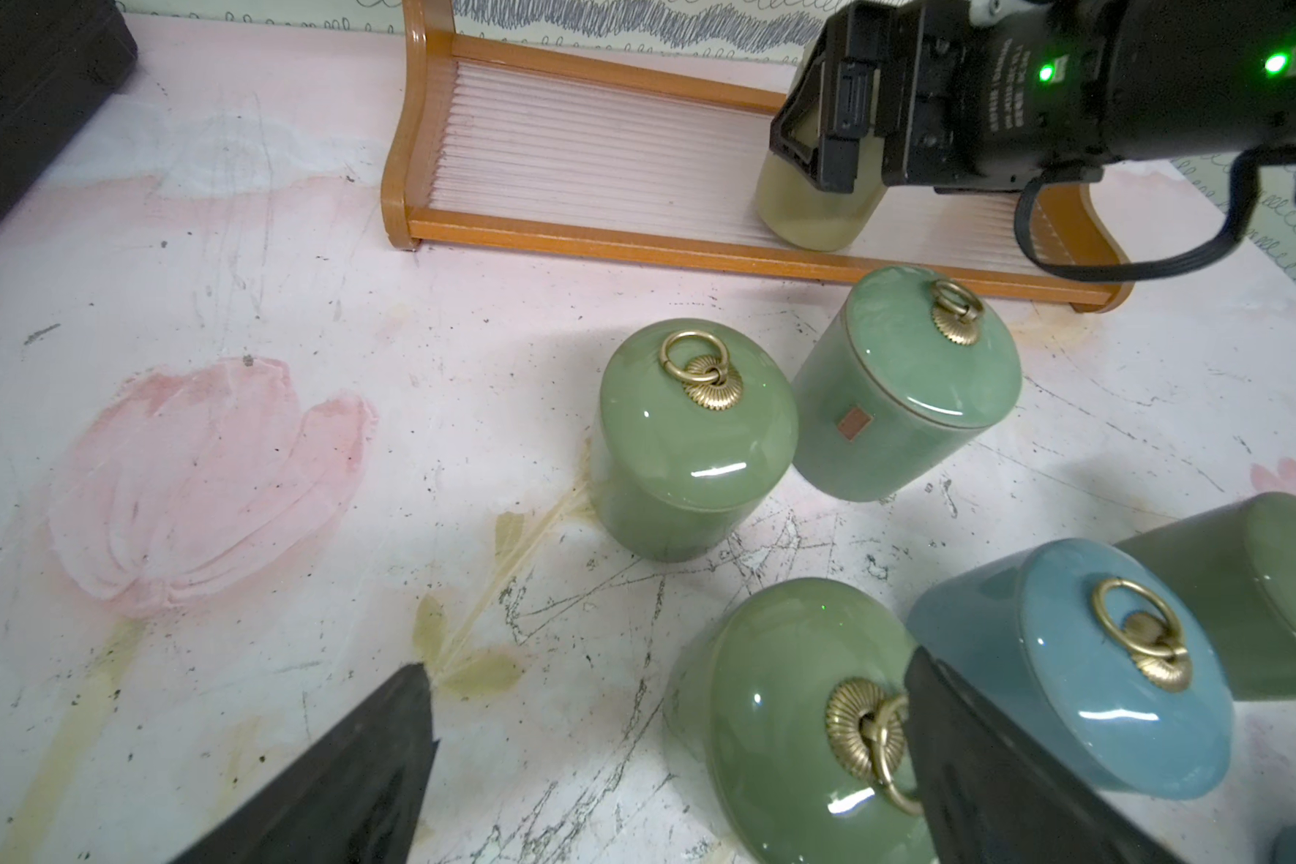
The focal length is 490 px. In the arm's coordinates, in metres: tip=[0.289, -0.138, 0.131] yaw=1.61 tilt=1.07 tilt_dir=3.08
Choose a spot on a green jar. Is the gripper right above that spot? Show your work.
Green jar: pixel (757, 710)
Where the gripper would land: (615, 727)
Offset right in the picture ≈ 0.030 m
Offset up in the picture ≈ 0.001 m
Picture right, in the arm's axes = (cos(yaw), sin(yaw)) = (cos(1.61), sin(1.61)) = (-0.039, 0.999)
Picture up, in the arm's axes = (-sin(yaw), cos(yaw)) = (-0.999, -0.039)
Move = offset right × picture right + offset up × picture up = 0.030 × (-0.039, 0.999) + 0.001 × (-0.999, -0.039) = (-0.002, 0.030) m
New position = tip + move = (0.289, -0.138) + (-0.002, 0.030) = (0.287, -0.108) m
Length of the move = √((-0.002)² + 0.030²) = 0.030 m
Lined up (within 0.02 m)? 0.030 ≥ 0.02, so no
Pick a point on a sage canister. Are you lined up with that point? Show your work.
Sage canister: pixel (699, 420)
Where the gripper would land: (615, 727)
Offset right in the picture ≈ 0.015 m
Offset up in the picture ≈ 0.079 m
Picture right, in the arm's axes = (cos(yaw), sin(yaw)) = (cos(1.61), sin(1.61)) = (-0.039, 0.999)
Picture up, in the arm's axes = (-sin(yaw), cos(yaw)) = (-0.999, -0.039)
Move = offset right × picture right + offset up × picture up = 0.015 × (-0.039, 0.999) + 0.079 × (-0.999, -0.039) = (-0.080, 0.012) m
New position = tip + move = (0.289, -0.138) + (-0.080, 0.012) = (0.209, -0.126) m
Length of the move = √((-0.080)² + 0.012²) = 0.081 m
Lined up (within 0.02 m)? 0.081 ≥ 0.02, so no
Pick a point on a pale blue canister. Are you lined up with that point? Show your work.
Pale blue canister: pixel (1059, 628)
Where the gripper would land: (615, 727)
Offset right in the picture ≈ 0.134 m
Offset up in the picture ≈ 0.024 m
Picture right, in the arm's axes = (cos(yaw), sin(yaw)) = (cos(1.61), sin(1.61)) = (-0.039, 0.999)
Picture up, in the arm's axes = (-sin(yaw), cos(yaw)) = (-0.999, -0.039)
Move = offset right × picture right + offset up × picture up = 0.134 × (-0.039, 0.999) + 0.024 × (-0.999, -0.039) = (-0.029, 0.133) m
New position = tip + move = (0.289, -0.138) + (-0.029, 0.133) = (0.260, -0.005) m
Length of the move = √((-0.029)² + 0.133²) = 0.136 m
Lined up (within 0.02 m)? 0.136 ≥ 0.02, so no
